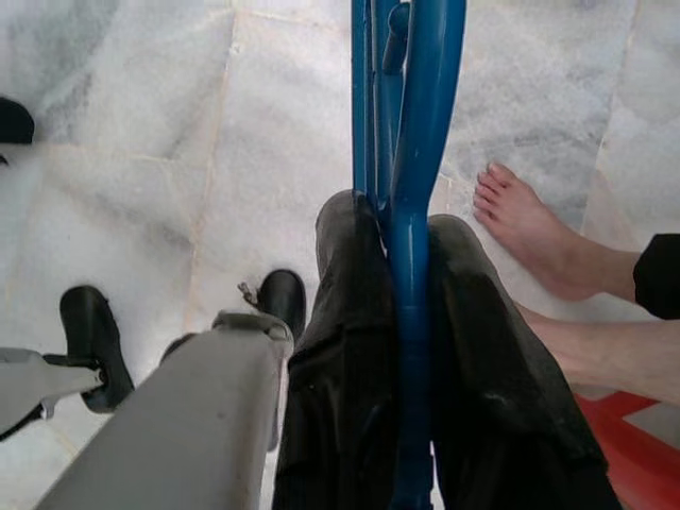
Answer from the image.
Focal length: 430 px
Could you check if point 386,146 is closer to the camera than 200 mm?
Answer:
Yes
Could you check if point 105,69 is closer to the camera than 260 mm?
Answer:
No
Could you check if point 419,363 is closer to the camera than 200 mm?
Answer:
Yes
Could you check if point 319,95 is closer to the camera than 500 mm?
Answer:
No
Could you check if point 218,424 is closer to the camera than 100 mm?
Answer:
No
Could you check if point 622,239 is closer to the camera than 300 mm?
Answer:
No
